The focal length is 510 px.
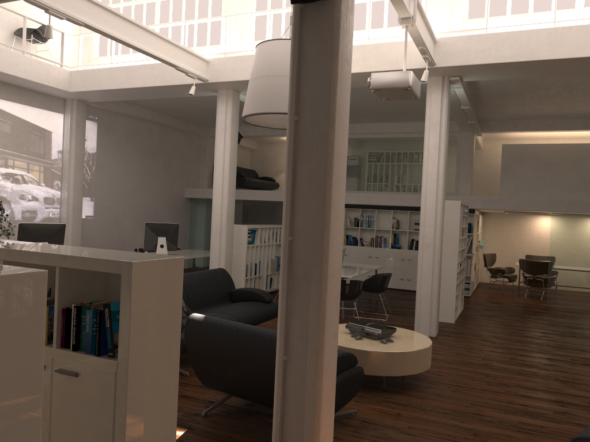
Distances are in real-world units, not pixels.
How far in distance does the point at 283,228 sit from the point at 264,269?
31.2ft

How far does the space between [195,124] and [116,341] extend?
16.0 metres

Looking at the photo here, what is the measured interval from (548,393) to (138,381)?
581 centimetres

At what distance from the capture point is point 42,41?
12179mm

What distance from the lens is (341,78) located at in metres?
4.04

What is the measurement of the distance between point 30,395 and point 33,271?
63 centimetres

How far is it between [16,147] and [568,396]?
12.5 metres

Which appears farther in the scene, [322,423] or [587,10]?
[587,10]

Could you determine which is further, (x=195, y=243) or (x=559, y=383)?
(x=195, y=243)

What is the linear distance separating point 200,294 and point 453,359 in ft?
14.3

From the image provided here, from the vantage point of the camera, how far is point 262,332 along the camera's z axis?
4895 millimetres

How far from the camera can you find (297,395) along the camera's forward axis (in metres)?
4.03

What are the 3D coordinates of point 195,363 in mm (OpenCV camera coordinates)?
(-1071, 1527, 5472)

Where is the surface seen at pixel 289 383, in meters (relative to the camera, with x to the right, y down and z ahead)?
(-0.04, 1.29, 4.06)

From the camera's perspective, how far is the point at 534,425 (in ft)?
18.9

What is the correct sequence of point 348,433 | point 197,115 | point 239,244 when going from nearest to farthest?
point 348,433
point 239,244
point 197,115

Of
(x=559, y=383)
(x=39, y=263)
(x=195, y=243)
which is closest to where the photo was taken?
(x=39, y=263)

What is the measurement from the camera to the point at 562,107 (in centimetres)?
1330

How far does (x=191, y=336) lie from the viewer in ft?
17.6

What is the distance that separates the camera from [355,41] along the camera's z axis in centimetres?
976

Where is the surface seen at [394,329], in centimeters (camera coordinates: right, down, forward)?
(142, 154, 726)

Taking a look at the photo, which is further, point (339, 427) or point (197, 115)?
point (197, 115)

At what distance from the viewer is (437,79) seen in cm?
975
